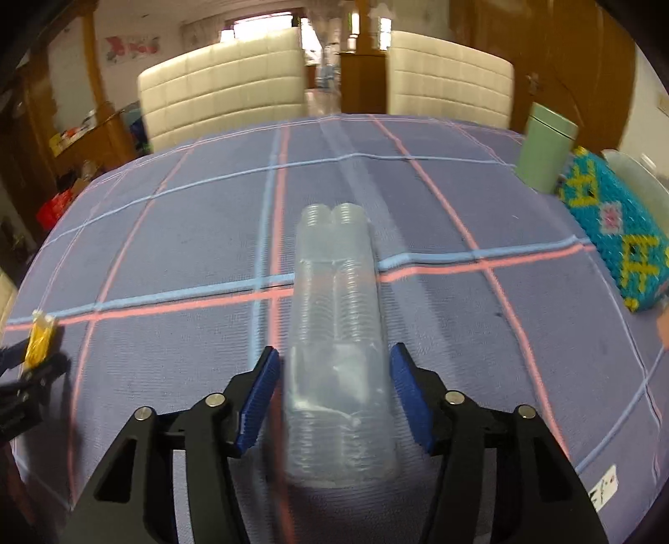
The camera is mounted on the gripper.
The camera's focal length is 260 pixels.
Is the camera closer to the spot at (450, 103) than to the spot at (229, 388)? no
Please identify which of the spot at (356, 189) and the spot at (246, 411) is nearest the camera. the spot at (246, 411)
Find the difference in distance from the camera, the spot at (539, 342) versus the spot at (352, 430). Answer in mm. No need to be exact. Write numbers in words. thirty-six millimetres
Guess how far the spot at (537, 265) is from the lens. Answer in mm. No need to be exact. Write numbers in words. one hundred sixty-one millimetres
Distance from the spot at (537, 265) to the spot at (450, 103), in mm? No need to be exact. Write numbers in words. five hundred eighty-one millimetres
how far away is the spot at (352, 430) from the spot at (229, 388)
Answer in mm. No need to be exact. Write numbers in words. forty-nine millimetres
